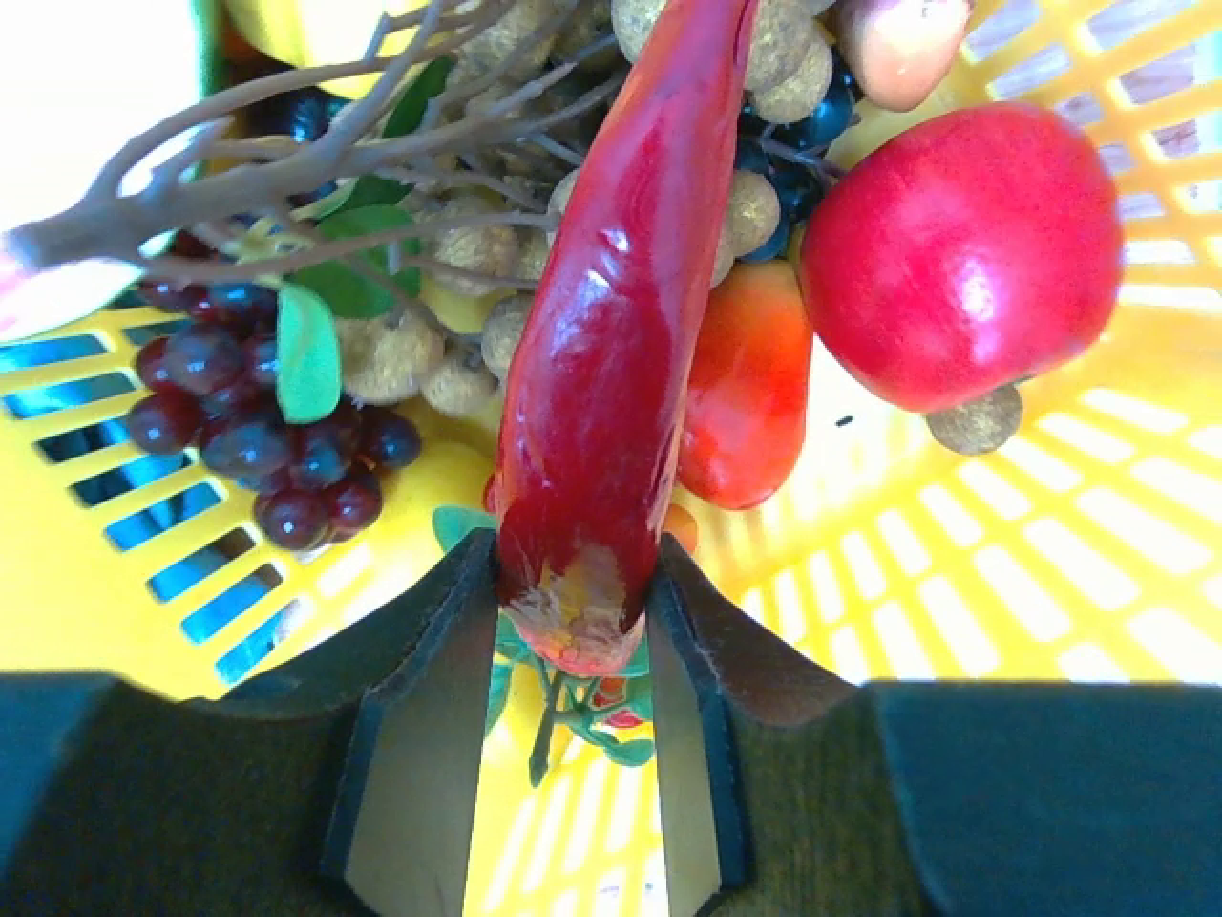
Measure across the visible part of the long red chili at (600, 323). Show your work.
Physical span: about 2.4 cm
Endpoints: (530, 310), (695, 342)
Span in the image = sqrt((695 - 530)^2 + (342 - 310)^2) = 168 px
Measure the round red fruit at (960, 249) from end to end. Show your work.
Physical span: about 6.7 cm
Endpoints: (913, 128), (1012, 381)
Span in the image = sqrt((1012 - 913)^2 + (381 - 128)^2) = 272 px
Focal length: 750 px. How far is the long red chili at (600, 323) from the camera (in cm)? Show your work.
Distance from the camera = focal length * physical span / span in the image = 750 * 2.4 / 168 = 10.7 cm
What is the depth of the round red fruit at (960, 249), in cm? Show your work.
Distance from the camera = focal length * physical span / span in the image = 750 * 6.7 / 272 = 18.5 cm
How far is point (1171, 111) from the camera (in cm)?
15.9
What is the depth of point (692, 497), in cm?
27.4
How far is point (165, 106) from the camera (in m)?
0.159
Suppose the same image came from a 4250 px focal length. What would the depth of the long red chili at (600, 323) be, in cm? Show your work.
Distance from the camera = focal length * physical span / span in the image = 4250 * 2.4 / 168 = 60.7 cm
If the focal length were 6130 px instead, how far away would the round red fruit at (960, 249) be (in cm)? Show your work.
Distance from the camera = focal length * physical span / span in the image = 6130 * 6.7 / 272 = 151.0 cm
